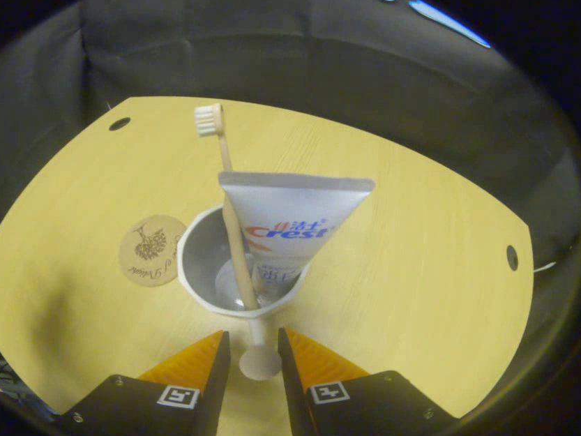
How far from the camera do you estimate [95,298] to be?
17.0 cm

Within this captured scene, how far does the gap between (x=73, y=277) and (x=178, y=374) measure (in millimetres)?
240

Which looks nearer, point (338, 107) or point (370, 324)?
point (370, 324)

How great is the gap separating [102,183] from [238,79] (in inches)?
15.10

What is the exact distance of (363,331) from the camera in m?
0.180

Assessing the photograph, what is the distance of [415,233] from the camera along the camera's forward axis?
0.836 ft

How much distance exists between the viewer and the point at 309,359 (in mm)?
96

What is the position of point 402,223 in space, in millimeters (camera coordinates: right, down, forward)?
(141, 3, 263)

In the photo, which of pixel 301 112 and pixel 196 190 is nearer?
pixel 196 190

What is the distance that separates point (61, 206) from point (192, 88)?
0.461 metres

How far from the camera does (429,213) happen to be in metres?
0.278

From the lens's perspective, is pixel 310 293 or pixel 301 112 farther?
pixel 301 112

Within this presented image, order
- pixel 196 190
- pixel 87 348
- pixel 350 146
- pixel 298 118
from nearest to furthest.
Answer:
1. pixel 87 348
2. pixel 196 190
3. pixel 350 146
4. pixel 298 118

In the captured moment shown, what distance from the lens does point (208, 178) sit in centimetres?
27.8

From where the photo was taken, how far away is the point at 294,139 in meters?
0.365

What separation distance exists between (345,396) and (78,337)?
275 mm

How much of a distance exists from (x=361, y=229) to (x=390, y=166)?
0.158 m

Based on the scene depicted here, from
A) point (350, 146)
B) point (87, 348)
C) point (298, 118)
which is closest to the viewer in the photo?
point (87, 348)

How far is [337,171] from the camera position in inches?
12.38

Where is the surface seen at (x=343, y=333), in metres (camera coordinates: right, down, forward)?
(0.053, 0.112, 0.179)

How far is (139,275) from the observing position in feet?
0.636

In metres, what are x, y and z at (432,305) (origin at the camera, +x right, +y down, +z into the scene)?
(0.159, 0.096, 0.196)

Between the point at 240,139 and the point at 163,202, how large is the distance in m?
0.178
